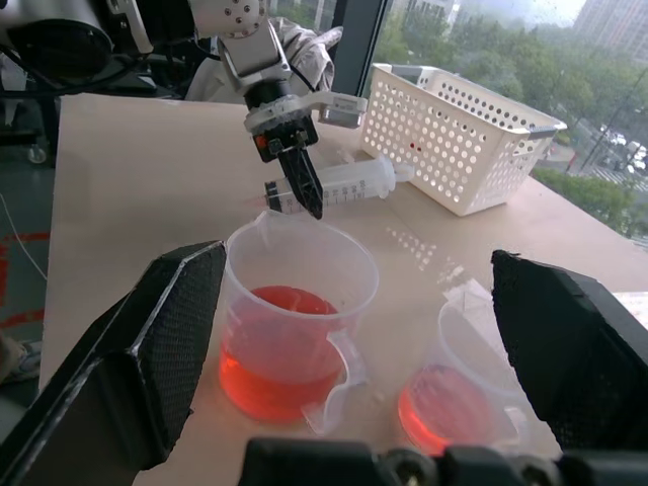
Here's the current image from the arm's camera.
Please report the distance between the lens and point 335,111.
approximately 0.36 m

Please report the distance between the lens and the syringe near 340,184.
approximately 0.38 m

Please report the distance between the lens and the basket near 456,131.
approximately 0.50 m

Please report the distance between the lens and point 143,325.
approximately 0.06 m

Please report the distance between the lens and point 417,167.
approximately 0.56 m

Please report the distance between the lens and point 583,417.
approximately 0.07 m

